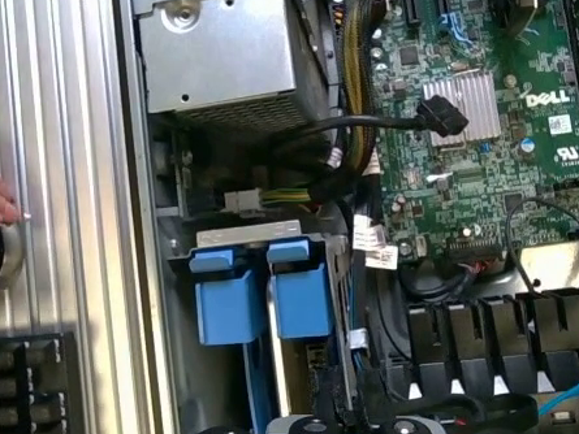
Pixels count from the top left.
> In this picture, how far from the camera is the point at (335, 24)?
About 32.2 cm
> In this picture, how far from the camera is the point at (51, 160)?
About 41.2 cm
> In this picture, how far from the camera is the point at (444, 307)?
About 27.3 cm
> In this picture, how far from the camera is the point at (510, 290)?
About 34.0 cm
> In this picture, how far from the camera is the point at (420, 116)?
About 25.8 cm
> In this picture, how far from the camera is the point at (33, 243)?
About 41.3 cm
